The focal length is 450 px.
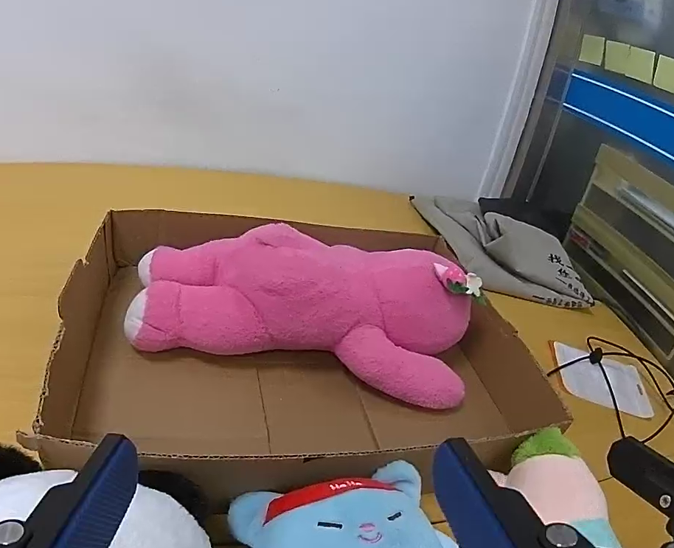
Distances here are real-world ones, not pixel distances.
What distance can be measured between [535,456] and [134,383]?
0.355 m

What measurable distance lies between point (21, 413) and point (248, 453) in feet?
0.657

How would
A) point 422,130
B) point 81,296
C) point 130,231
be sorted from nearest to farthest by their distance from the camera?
point 81,296, point 130,231, point 422,130

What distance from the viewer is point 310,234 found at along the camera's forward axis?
55.5 cm

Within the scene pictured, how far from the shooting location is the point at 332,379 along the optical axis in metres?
0.453

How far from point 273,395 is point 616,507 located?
1.274 ft

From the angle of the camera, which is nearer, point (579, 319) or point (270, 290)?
point (270, 290)

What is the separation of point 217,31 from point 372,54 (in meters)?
0.300

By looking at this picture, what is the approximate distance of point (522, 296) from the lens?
2.392 ft

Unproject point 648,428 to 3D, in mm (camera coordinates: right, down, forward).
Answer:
(445, 200, 507)

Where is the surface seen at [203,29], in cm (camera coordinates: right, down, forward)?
(-22.4, -44.1, 71.1)

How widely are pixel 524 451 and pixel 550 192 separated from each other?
837 mm

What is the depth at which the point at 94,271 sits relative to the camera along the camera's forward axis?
404mm

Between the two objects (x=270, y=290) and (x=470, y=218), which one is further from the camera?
(x=470, y=218)

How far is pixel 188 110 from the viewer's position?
0.785m

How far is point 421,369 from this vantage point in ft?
1.451

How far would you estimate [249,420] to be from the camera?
1.241ft

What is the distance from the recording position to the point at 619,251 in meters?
0.838

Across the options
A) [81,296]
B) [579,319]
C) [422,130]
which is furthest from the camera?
[422,130]

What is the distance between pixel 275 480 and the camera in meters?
0.276

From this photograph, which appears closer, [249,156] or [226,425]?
[226,425]

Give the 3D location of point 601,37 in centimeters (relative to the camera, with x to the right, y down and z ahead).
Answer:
(62.1, -55.2, 82.5)

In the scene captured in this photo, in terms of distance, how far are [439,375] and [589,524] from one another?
21.7cm
